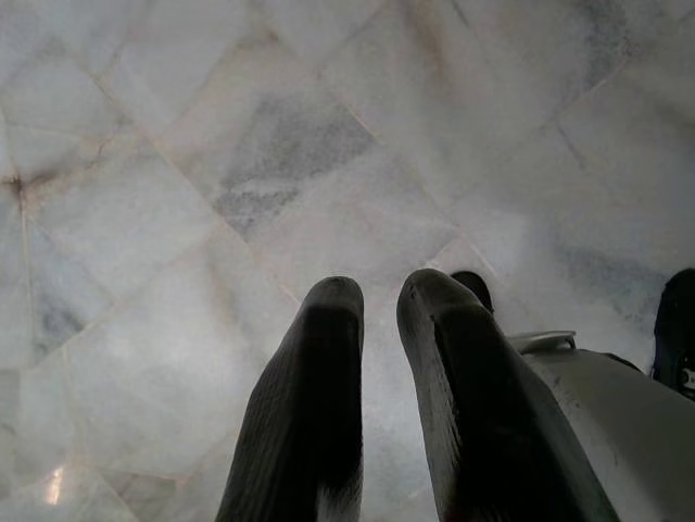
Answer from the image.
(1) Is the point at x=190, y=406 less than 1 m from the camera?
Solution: yes
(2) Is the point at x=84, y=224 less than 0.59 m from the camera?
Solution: no
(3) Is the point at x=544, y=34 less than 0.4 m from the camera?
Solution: no
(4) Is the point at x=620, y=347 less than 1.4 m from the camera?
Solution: yes
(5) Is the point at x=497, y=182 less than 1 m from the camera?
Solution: yes
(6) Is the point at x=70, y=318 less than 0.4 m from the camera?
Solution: no
